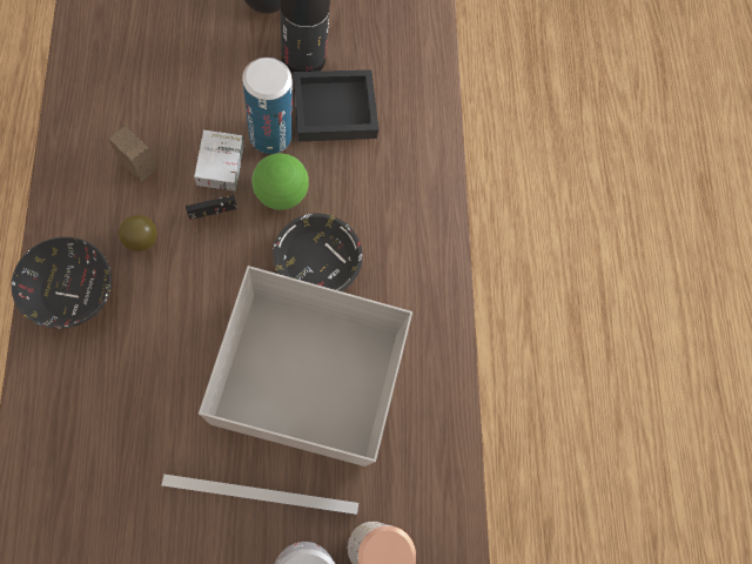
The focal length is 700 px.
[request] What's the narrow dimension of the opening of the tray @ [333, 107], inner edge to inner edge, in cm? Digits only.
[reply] 7.0
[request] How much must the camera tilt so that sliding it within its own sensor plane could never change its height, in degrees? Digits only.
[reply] 18
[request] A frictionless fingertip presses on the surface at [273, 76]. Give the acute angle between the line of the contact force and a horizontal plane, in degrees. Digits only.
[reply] 90
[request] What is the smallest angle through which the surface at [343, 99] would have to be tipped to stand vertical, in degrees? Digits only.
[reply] 90
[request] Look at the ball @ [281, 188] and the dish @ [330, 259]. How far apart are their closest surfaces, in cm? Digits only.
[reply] 1.5
